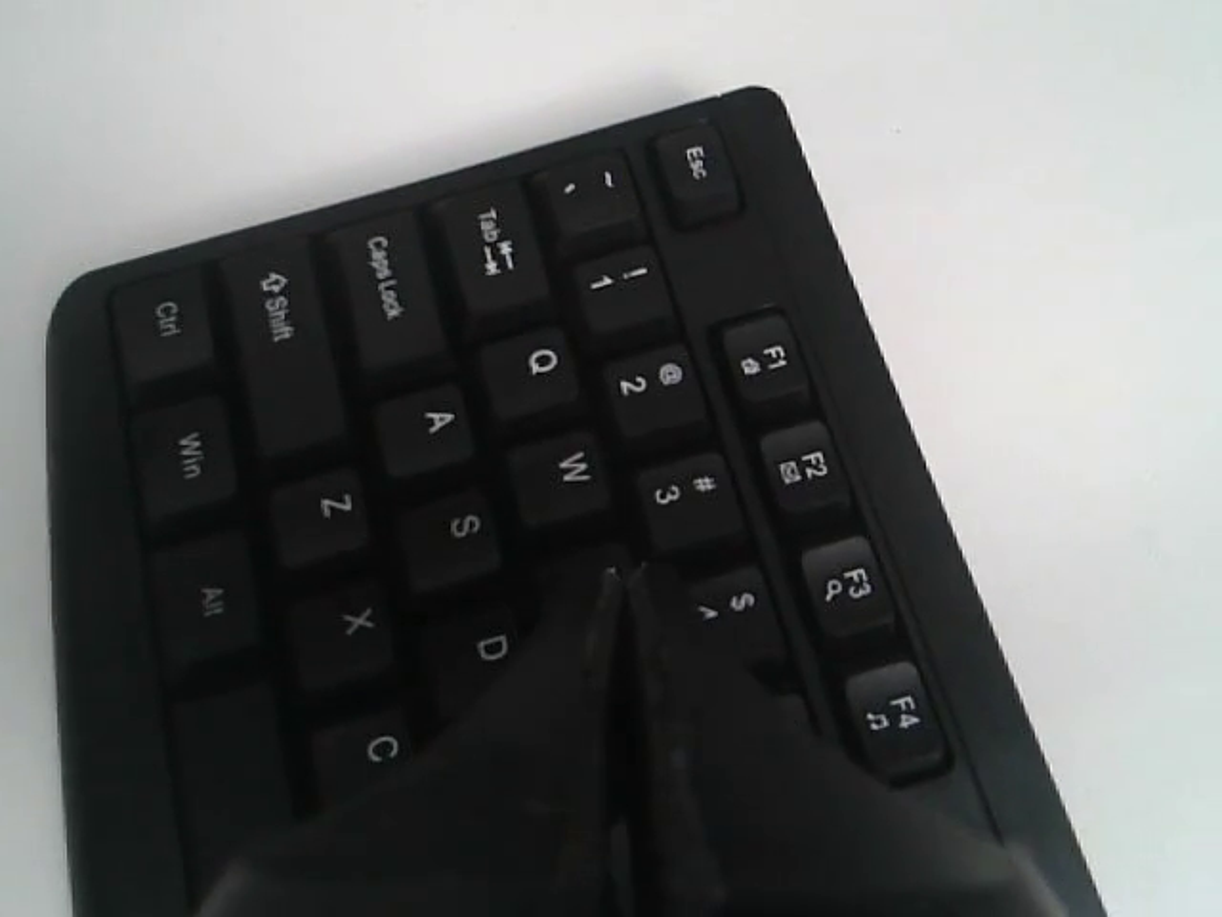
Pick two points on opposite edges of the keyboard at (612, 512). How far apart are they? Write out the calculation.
Actual size ≈ 14.7 cm
Endpoints: (51, 531), (938, 501)
Size in the image = √((938 - 51)² + (531 - 501)²) = 888 px
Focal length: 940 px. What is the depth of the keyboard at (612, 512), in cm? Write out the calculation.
Distance = focal length · actual size / size in the image = 940 · 14.7 / 888 = 15.6 cm
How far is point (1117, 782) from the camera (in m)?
0.158
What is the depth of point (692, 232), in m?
0.166
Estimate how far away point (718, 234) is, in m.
0.166
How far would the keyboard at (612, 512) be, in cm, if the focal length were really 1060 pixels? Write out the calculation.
Distance = focal length · actual size / size in the image = 1060 · 14.7 / 888 = 17.5 cm
